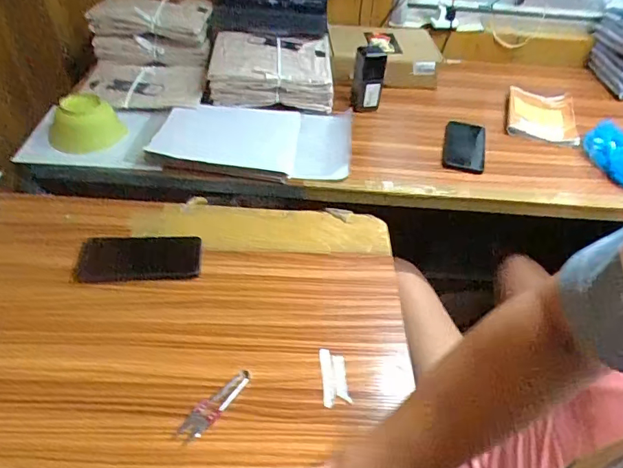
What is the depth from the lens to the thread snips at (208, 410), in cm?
54.1
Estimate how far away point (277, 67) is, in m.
1.003
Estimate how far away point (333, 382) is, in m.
0.580
